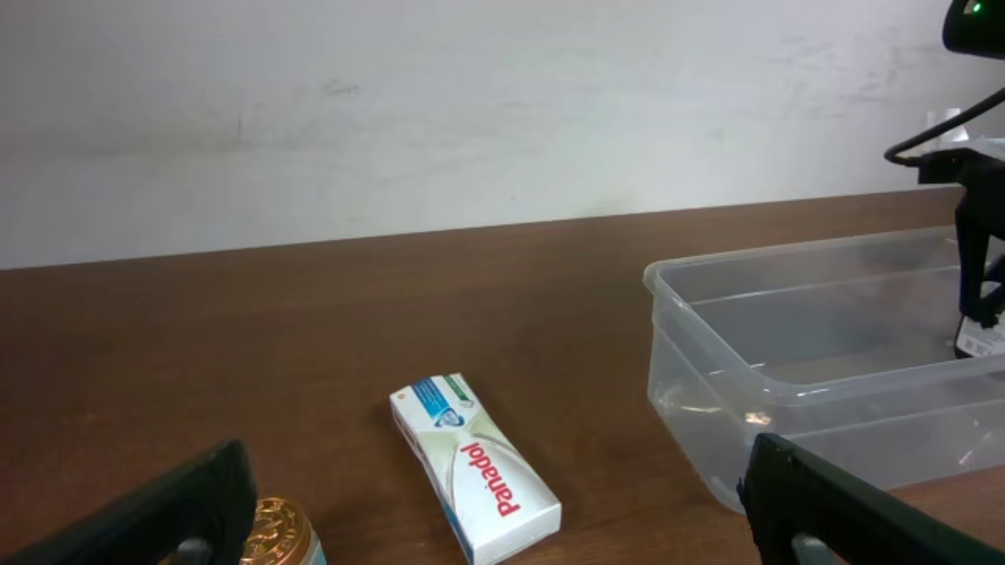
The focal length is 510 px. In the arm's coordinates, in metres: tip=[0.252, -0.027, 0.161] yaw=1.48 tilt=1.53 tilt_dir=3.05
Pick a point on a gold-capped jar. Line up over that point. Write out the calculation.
Gold-capped jar: at (285, 543)
Going straight down, the gripper lands: below the picture
Offset right in the picture ≈ -0.091 m
Offset up in the picture ≈ 0.065 m
Picture right, in the arm's axes = (cos(yaw), sin(yaw)) = (cos(1.48), sin(1.48)) = (0.091, 0.996)
Picture up, in the arm's axes = (-sin(yaw), cos(yaw)) = (-0.996, 0.091)
Move = offset right × picture right + offset up × picture up = -0.091 × (0.091, 0.996) + 0.065 × (-0.996, 0.091) = (-0.073, -0.085) m
New position = tip + move = (0.252, -0.027) + (-0.073, -0.085) = (0.179, -0.112) m
Length of the move = √((-0.073)² + (-0.085)²) = 0.112 m
Lined up before the move (within 0.02 m)? 0.112 ≥ 0.02, so no
